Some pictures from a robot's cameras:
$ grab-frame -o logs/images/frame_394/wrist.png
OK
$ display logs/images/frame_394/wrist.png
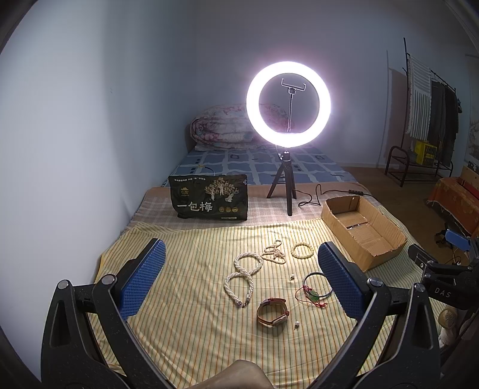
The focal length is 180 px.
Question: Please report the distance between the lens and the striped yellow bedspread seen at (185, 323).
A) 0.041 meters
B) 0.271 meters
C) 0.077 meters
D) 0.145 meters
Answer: B

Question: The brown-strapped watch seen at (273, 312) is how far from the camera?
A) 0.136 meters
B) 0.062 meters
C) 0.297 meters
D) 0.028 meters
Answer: C

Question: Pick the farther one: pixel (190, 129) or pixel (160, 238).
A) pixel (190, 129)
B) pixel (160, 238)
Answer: A

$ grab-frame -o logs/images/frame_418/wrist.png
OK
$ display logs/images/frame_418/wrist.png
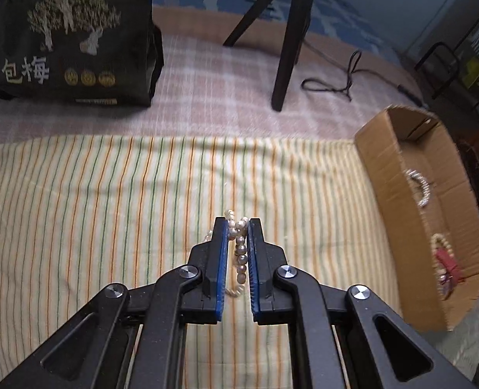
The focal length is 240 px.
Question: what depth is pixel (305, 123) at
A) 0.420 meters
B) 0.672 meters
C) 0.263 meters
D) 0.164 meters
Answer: C

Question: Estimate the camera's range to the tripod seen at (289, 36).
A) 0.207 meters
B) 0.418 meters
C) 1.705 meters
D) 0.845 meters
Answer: A

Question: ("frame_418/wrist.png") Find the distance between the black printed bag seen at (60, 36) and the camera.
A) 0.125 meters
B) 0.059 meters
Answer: A

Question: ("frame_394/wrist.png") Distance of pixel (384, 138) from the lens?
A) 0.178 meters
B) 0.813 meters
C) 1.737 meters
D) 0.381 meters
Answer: C

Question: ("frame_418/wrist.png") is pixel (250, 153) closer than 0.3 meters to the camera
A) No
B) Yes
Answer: B

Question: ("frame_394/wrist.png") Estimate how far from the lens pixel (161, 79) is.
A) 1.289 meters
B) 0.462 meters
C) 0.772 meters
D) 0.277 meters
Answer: C

